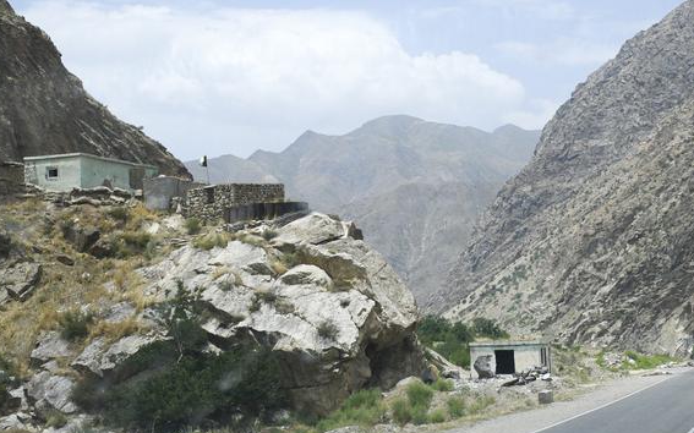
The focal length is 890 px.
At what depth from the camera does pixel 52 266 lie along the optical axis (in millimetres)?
38120

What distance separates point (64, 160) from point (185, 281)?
43.6 ft

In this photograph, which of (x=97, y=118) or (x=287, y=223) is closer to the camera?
(x=287, y=223)

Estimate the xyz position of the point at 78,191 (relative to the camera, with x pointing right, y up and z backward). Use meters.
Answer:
(-12.61, 1.19, -42.39)

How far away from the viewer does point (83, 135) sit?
54.0m

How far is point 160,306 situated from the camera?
31.4 meters

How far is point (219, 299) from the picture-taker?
31761mm

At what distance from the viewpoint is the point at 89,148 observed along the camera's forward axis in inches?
2110

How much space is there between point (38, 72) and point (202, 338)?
28537 millimetres

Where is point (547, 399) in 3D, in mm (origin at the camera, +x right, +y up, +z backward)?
(7191, -6553, -31497)

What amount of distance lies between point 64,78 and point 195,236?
20770 mm

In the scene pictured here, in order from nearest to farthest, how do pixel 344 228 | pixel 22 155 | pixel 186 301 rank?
pixel 186 301
pixel 344 228
pixel 22 155

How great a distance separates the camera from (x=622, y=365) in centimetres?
6301

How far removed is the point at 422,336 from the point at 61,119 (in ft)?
81.8

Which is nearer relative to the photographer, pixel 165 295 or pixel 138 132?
pixel 165 295

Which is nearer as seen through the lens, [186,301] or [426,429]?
[426,429]

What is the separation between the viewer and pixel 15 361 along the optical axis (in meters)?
32.3

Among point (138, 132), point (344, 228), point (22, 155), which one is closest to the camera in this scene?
point (344, 228)

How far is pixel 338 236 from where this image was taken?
3709cm

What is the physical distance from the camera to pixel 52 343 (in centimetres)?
3290

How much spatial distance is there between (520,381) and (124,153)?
1163 inches

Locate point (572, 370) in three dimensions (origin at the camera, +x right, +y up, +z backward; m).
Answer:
(13.19, -8.99, -51.41)

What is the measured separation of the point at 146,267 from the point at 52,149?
16.8m
